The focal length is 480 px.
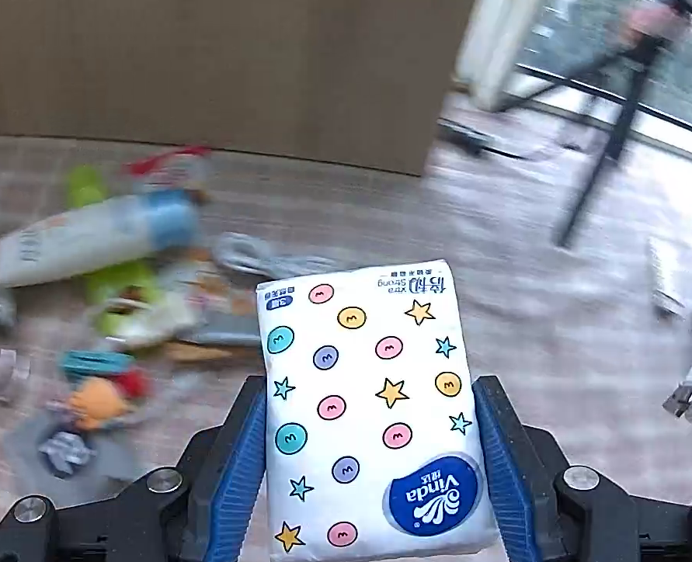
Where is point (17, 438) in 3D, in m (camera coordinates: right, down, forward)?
(-0.195, 0.094, 0.222)

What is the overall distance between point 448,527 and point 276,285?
71 millimetres

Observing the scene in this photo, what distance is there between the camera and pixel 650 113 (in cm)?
47.8

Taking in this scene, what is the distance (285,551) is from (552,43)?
1.694ft

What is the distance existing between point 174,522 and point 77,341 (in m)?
0.237

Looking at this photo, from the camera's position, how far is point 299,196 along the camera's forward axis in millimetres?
349

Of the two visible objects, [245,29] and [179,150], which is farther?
[179,150]

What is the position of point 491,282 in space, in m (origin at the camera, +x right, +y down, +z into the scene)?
(0.105, 0.001, 0.336)

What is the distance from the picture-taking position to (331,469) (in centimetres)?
9.6

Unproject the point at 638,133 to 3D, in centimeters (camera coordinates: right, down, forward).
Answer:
(34.2, -17.2, 46.5)

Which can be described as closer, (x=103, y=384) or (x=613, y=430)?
(x=103, y=384)

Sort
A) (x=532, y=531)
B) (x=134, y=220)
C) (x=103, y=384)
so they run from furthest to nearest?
(x=134, y=220), (x=103, y=384), (x=532, y=531)

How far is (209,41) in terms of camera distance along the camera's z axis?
0.292 metres

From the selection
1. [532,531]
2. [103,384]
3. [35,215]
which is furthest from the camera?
[35,215]

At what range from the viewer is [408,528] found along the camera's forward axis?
8.9 cm

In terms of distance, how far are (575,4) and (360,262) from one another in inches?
14.24

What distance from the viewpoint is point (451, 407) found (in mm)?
101

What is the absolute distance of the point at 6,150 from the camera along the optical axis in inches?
12.94

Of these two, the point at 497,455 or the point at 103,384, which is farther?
the point at 103,384

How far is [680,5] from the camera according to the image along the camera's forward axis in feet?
0.775

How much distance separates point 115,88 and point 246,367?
23.4 centimetres

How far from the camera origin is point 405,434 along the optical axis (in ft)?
0.320

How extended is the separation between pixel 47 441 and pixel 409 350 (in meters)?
0.233
